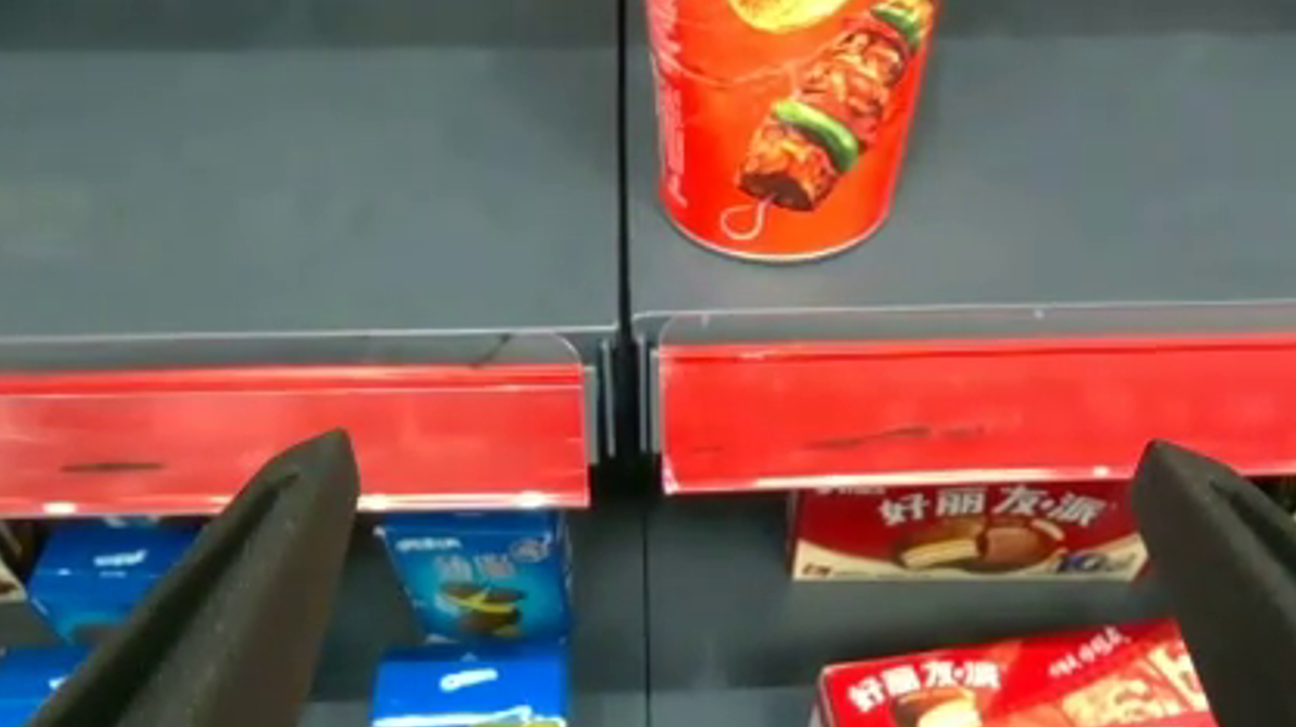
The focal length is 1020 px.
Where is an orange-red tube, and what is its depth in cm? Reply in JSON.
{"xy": [775, 97], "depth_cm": 24.9}
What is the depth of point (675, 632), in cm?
67.2
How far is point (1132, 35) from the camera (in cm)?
35.3
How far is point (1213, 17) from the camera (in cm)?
35.9
